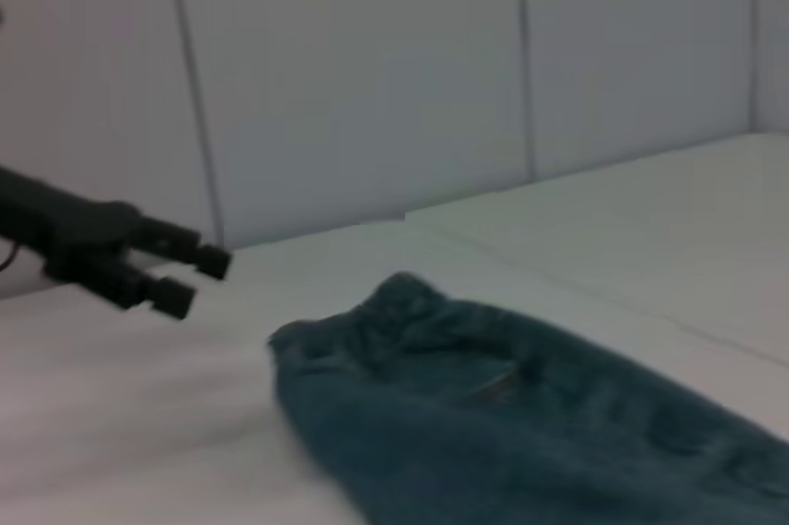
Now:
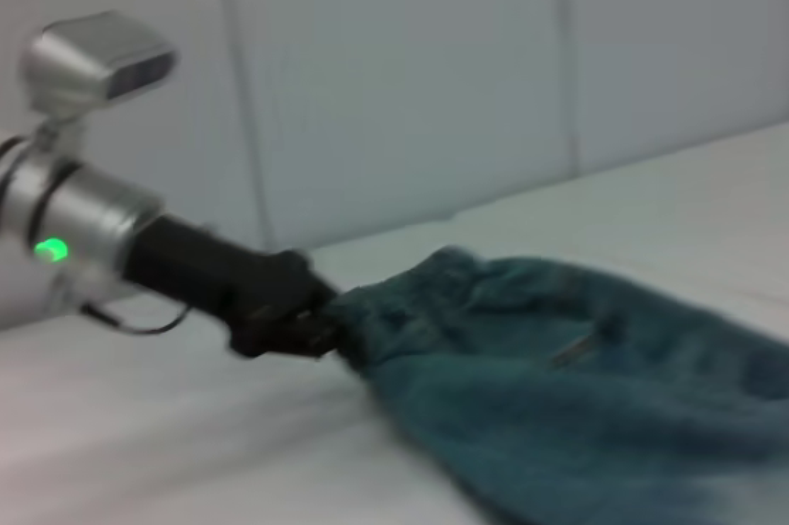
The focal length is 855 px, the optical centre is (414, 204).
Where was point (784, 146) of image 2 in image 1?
[738, 161]
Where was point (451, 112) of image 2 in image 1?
[409, 111]
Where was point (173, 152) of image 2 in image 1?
[122, 139]
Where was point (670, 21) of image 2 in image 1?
[636, 30]
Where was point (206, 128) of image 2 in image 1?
[157, 116]
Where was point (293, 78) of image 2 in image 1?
[250, 70]
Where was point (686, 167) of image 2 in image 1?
[640, 177]
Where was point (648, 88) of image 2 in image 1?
[609, 95]
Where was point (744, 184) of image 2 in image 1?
[692, 201]
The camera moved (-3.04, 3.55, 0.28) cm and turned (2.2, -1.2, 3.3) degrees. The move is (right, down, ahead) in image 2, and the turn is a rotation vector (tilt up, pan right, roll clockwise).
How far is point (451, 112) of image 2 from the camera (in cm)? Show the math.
In image 1: (409, 111)
Lens distortion: small
With the camera's turn undone = (409, 111) rotated by (-2.2, 1.2, -3.3) degrees = (423, 144)
Parallax in y = 144 - 112 = 32 px
Pixels from centre = 144 - 204 = -60 px
Depth = (focal length * move down - pixels from centre * move ahead) / parallax = (855 * 3.55 - (-60) * 0.28) / 32 = (3035.25 - (-16.8)) / 32 = 3052.05 / 32 = 95.4 cm
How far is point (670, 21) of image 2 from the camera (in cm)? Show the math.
In image 1: (636, 30)
Lens distortion: small
With the camera's turn undone = (636, 30) rotated by (-2.2, 1.2, -3.3) degrees = (644, 50)
Parallax in y = 50 - 21 = 29 px
Pixels from centre = 50 - 204 = -154 px
Depth = (focal length * move down - pixels from centre * move ahead) / parallax = (855 * 3.55 - (-154) * 0.28) / 29 = (3035.25 - (-43.12)) / 29 = 3078.37 / 29 = 106.2 cm
